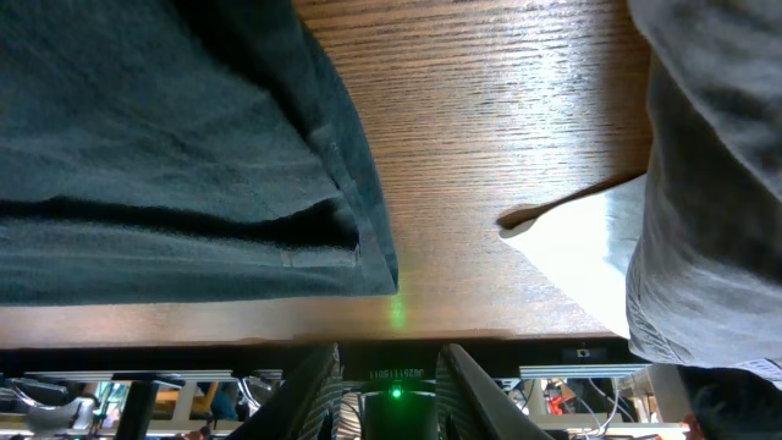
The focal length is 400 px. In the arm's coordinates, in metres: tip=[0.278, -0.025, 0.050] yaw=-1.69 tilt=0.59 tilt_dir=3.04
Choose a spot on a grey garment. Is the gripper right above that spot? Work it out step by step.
Grey garment: at (704, 274)
Where the gripper would land: (386, 164)
Error right in the image: about 0.065 m
Error up in the image: about 0.025 m (as if seen from straight overhead; perspective puts the point's pixel below the landing spot)
Image right, in the arm's axes = (cos(yaw), sin(yaw)) = (cos(-1.69), sin(-1.69)) = (-0.119, -0.993)
Image up, in the arm's axes = (-sin(yaw), cos(yaw)) = (0.993, -0.119)
Move = error right * image right + error up * image up = 0.065 * (-0.119, -0.993) + 0.025 * (0.993, -0.119) = (0.017, -0.068) m
New position = tip + move = (0.278, -0.025) + (0.017, -0.068) = (0.295, -0.093) m
Distance to move = sqrt(0.017^2 + (-0.068)^2) = 0.070 m
Lined up (within 0.02 m)? 0.070 >= 0.02, so no
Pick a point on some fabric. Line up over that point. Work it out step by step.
Fabric: at (191, 193)
Where the gripper would land: (386, 164)
Error right in the image: about -0.062 m
Error up in the image: about -0.003 m
Image right, in the arm's axes = (cos(yaw), sin(yaw)) = (cos(-1.69), sin(-1.69)) = (-0.119, -0.993)
Image up, in the arm's axes = (-sin(yaw), cos(yaw)) = (0.993, -0.119)
Move = error right * image right + error up * image up = -0.062 * (-0.119, -0.993) + (-0.003) * (0.993, -0.119) = (0.004, 0.062) m
New position = tip + move = (0.278, -0.025) + (0.004, 0.062) = (0.282, 0.037) m
Distance to move = sqrt(0.004^2 + 0.062^2) = 0.062 m
Lined up already (within 0.02 m)? 0.062 >= 0.02, so no
